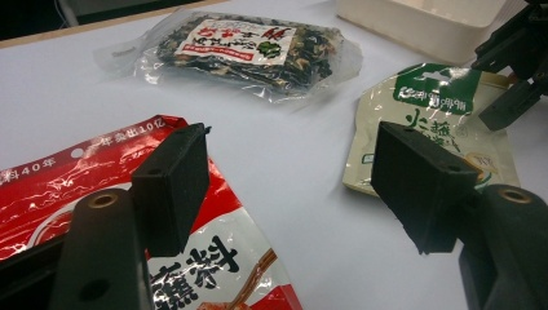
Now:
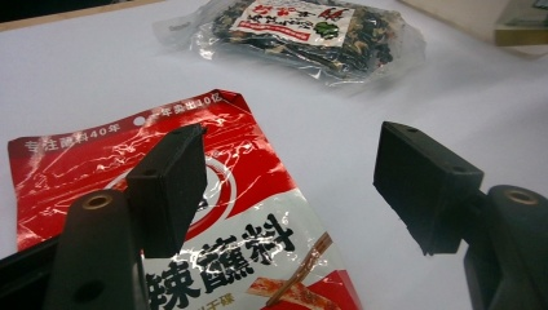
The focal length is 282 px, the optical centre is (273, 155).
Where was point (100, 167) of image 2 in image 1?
[32, 205]
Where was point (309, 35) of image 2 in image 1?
[253, 55]
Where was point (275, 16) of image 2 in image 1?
[220, 38]
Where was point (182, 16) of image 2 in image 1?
[127, 41]
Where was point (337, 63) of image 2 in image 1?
[280, 81]
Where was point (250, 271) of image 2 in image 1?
[194, 297]
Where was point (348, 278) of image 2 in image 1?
[292, 292]
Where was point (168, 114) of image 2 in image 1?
[109, 143]
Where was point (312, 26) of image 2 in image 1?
[255, 46]
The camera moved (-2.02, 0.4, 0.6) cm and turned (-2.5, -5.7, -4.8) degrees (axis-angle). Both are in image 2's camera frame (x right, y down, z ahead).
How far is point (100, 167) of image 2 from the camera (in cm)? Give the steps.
Same point in image 1: (32, 205)
Lens distortion: small
Without the rotation = (32, 205) rotated by (2.5, 5.7, 4.8) degrees = (75, 172)
Shift in x = 75 - 100 = -25 px
Pixels from centre = 75 - 273 = -198 px
Depth = (focal length * move right - pixels from centre * move ahead) / shift = (282 * (-2.02) - (-198) * 0.6) / (-25) = (-569.64 - (-118.8)) / (-25) = -450.84 / (-25) = 18.0 cm
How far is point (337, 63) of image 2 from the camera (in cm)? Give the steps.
Same point in image 1: (280, 81)
Lens distortion: small
Without the rotation = (280, 81) rotated by (2.5, 5.7, 4.8) degrees = (315, 69)
Shift in x = 315 - 337 = -22 px
Pixels from centre = 315 - 273 = 42 px
Depth = (focal length * move right - pixels from centre * move ahead) / shift = (282 * (-2.02) - 42 * 0.6) / (-22) = (-569.64 - 25.2) / (-22) = -594.84 / (-22) = 27.0 cm
